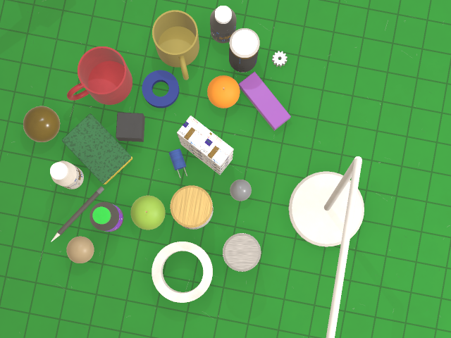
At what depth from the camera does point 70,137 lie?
163.9 cm

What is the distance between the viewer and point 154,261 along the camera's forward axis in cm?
159.7

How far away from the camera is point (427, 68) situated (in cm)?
168.2

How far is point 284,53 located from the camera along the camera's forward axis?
168.3 cm

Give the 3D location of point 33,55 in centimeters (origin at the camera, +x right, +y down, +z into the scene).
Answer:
(-36.3, -21.4, 168.0)

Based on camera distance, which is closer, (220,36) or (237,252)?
(237,252)

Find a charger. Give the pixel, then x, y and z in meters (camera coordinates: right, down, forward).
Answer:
[177, 160], at (-0.088, -0.016, 1.637)

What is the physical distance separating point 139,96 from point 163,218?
239 mm

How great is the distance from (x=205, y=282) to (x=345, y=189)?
310 millimetres

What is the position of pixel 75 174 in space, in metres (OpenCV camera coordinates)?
(-0.264, 0.009, 1.568)

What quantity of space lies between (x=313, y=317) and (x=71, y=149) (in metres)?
0.543

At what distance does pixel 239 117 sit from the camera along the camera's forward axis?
1671 mm

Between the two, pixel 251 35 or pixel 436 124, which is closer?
pixel 251 35

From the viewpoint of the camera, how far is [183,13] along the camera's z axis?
1.582 meters

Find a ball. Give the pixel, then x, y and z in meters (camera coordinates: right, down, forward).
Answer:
(240, 190), at (0.028, 0.039, 1.618)

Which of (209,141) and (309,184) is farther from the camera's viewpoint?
(309,184)

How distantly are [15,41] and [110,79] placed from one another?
19.7 cm

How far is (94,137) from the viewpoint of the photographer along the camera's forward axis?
5.377 ft

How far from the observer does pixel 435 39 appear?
1.687m
